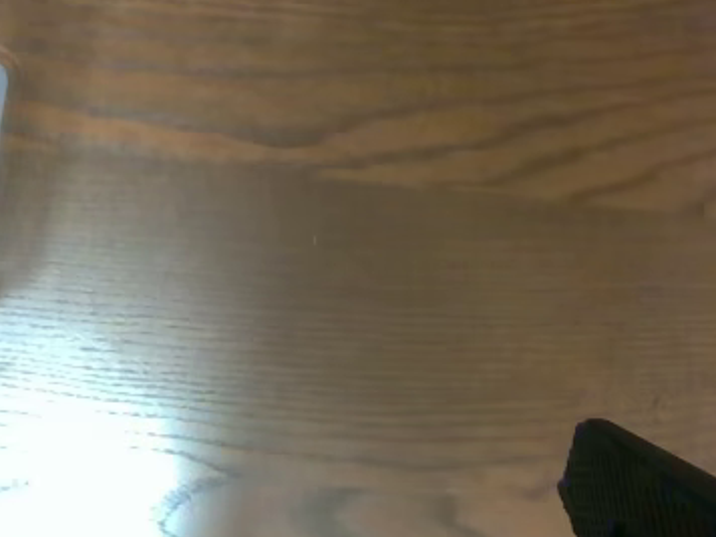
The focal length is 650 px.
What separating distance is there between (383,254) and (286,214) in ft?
0.193

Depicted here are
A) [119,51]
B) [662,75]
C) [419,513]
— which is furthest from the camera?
[419,513]

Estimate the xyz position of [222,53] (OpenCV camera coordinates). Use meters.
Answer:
(-0.072, -0.114, 0.334)

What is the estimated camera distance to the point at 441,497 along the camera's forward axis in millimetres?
410

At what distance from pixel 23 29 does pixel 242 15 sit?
0.116m

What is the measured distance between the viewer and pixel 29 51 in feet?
1.033

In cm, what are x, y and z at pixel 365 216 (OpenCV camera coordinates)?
(0.2, -2.9, 36.7)

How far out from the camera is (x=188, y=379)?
367 mm

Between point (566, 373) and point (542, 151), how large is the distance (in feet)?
0.426

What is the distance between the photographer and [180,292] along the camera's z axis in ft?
1.169

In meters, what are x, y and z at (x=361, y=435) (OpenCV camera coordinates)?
(0.000, 0.097, 0.393)

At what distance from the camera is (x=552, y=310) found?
0.398 m

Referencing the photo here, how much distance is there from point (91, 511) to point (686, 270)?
37.3cm

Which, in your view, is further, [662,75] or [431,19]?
[662,75]

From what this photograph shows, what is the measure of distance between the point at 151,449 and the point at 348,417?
0.117 metres

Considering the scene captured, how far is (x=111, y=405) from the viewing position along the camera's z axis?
1.188 feet

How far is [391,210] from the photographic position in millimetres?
369

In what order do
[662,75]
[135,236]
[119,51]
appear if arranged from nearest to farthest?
[119,51] < [135,236] < [662,75]

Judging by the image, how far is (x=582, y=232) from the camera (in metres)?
0.392

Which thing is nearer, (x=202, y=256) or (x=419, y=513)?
(x=202, y=256)

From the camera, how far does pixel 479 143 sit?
0.371 metres

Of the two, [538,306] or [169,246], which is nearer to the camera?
[169,246]

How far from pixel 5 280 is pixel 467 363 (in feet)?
0.877
